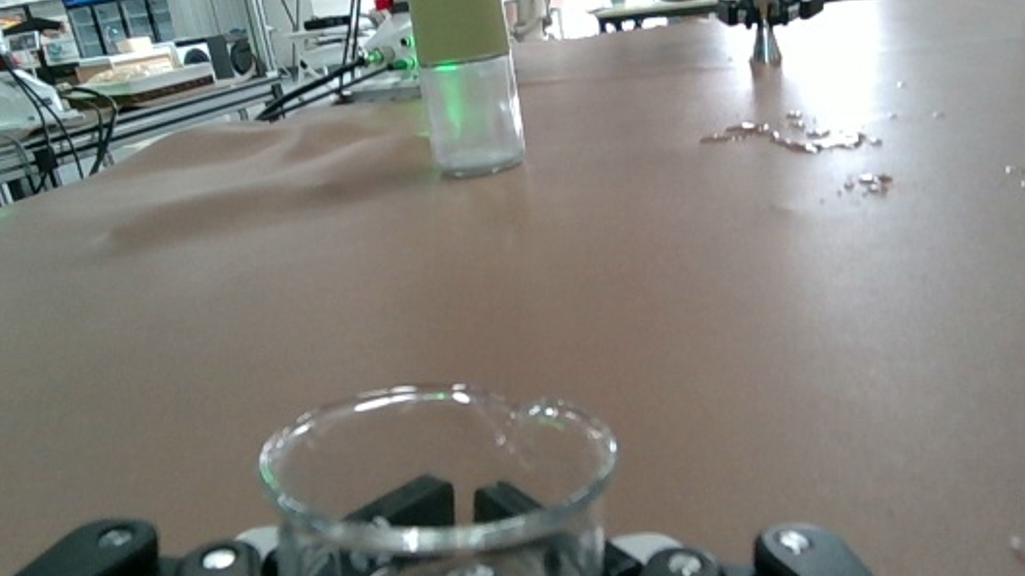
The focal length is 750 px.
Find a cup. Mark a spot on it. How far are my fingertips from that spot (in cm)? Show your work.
Where the fingertips would meet: pixel (472, 493), depth ≈ 16.4 cm
Cup: pixel (442, 545), depth ≈ 9.7 cm
Forward = object depth - fingertip depth = 9.7 - 16.4 = -6.7 cm
Right of the fingertips ≈ 0.0 cm
Down from the fingertips ≈ -1.7 cm
Distance = √(forward² + right² + down²) = √((-6.7)² + 0.0² + (-1.7)²) = 6.9 cm
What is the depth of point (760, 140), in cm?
54.5
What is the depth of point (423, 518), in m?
0.13
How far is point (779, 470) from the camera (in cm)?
19.8
